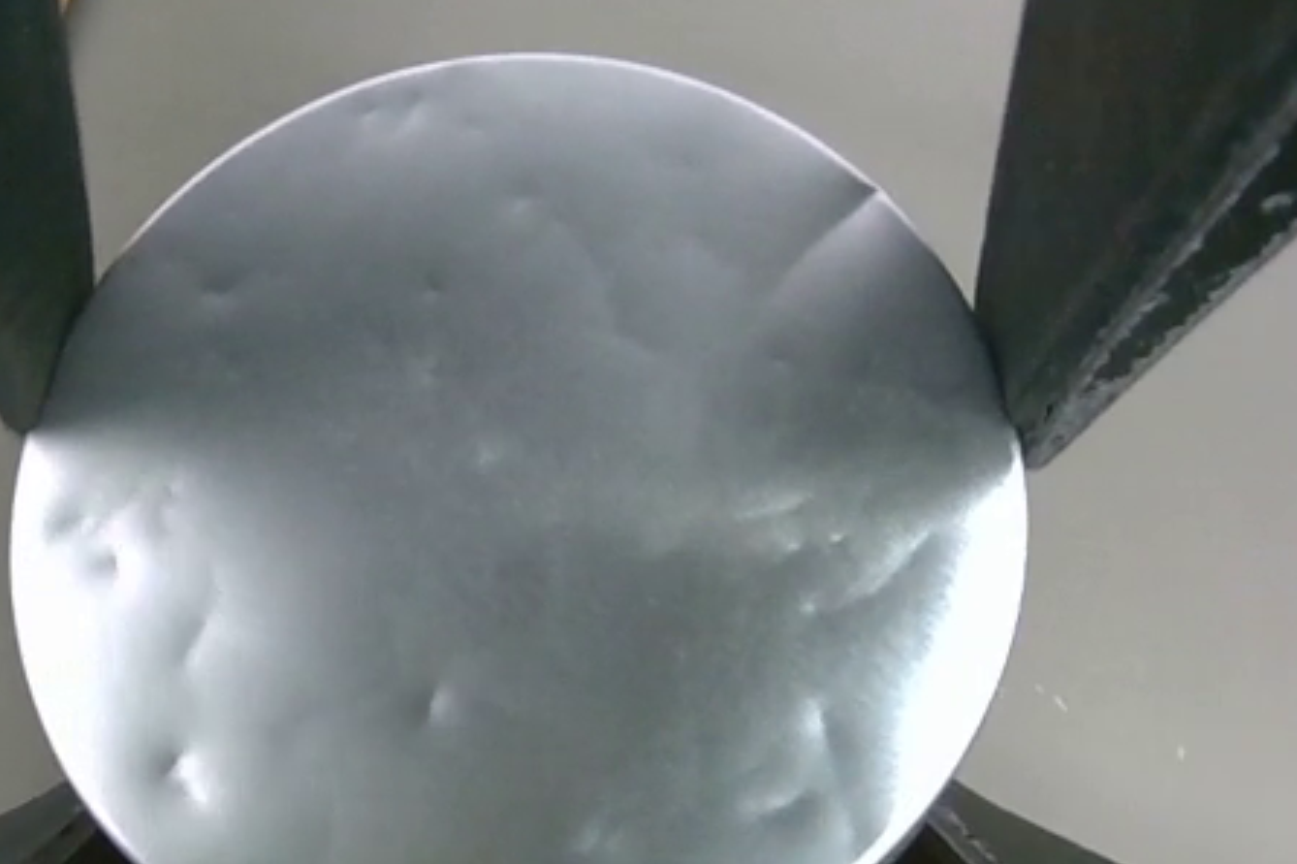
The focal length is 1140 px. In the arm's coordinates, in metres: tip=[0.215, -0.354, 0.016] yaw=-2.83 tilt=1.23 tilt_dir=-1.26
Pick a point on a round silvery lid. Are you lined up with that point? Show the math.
Round silvery lid: at (519, 510)
Where the gripper would land if it went straight down: (519, 715)
Error right in the image ≈ 0.002 m
Error up in the image ≈ 0.000 m
Image right, in the arm's axes = (cos(yaw), sin(yaw)) = (cos(-2.83), sin(-2.83)) = (-0.952, -0.307)
Image up, in the arm's axes = (-sin(yaw), cos(yaw)) = (0.307, -0.952)
Move = error right * image right + error up * image up = 0.002 * (-0.952, -0.307) + 0.000 * (0.307, -0.952) = (-0.002, -0.001) m
Target = tip + move = (0.215, -0.354) + (-0.002, -0.001) = (0.213, -0.355) m
Length of the move = sqrt((-0.002)^2 + (-0.001)^2) = 0.002 m
Lined up (within 0.02 m)? 0.002 < 0.02, so yes
